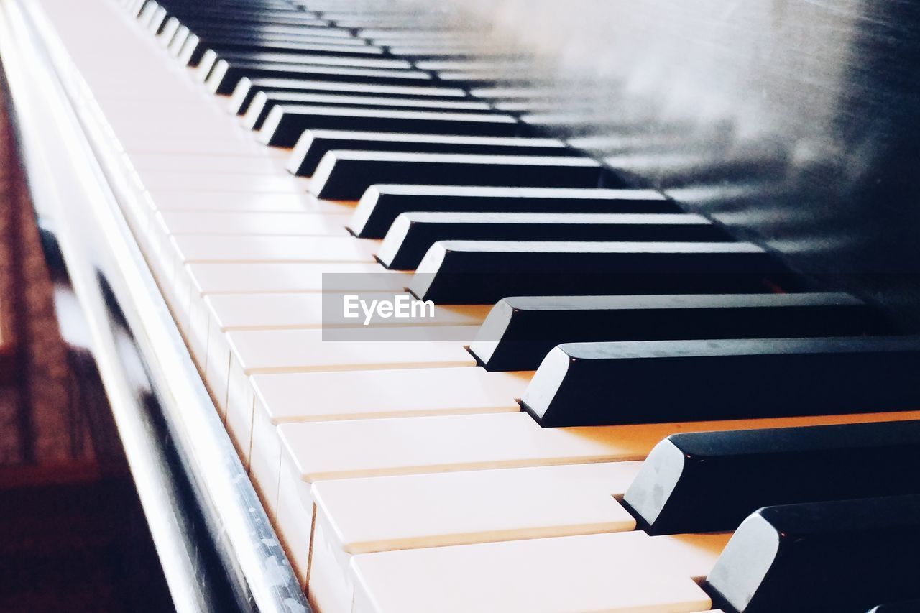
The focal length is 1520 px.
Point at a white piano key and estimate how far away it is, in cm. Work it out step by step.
Position in the image: (456, 512)
Edges: (282, 528), (630, 481)
Size in pixels = sqrt((630 - 282)^2 + (528 - 481)^2) = 351 px
Physical size ≈ 4.8 cm
Depth = focal length * physical size / size in pixels = 1520 * 4.8 / 351 = 20.8 cm
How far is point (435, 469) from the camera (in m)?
0.217
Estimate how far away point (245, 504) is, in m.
0.225
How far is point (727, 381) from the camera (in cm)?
23.8
